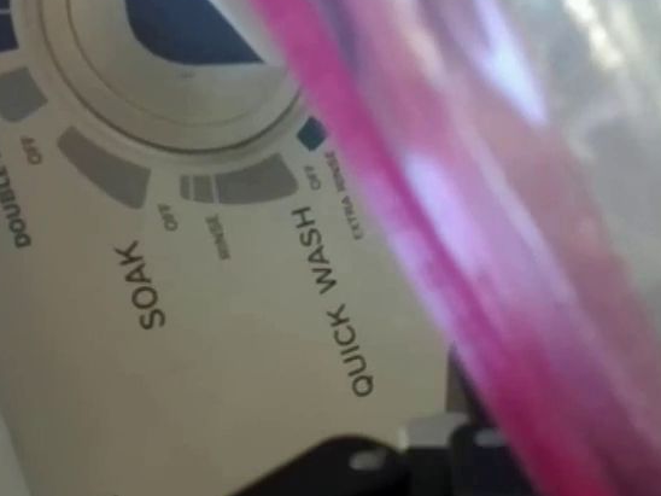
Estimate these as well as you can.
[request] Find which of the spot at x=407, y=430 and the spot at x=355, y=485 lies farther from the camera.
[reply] the spot at x=407, y=430
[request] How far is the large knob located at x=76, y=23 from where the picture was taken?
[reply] 7.8 inches
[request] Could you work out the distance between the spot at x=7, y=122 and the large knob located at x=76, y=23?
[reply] 1.1 inches
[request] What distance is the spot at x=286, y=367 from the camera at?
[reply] 8.1 inches
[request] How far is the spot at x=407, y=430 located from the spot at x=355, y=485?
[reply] 3.4 inches
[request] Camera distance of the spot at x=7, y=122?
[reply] 7.6 inches
